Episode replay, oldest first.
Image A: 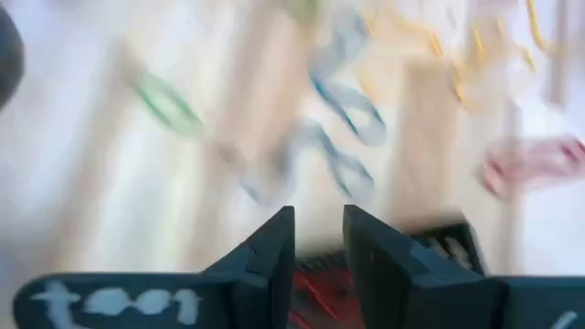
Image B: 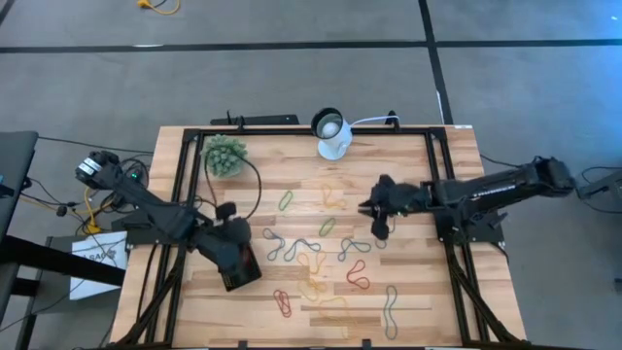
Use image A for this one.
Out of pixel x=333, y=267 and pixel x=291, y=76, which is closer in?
pixel x=333, y=267
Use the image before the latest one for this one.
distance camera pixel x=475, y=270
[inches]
7.3
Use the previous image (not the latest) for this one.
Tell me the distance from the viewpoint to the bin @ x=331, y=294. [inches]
9.2
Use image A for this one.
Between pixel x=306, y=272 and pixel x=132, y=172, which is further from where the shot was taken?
pixel x=132, y=172
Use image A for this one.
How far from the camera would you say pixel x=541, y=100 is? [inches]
10.1
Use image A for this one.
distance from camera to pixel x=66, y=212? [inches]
11.0
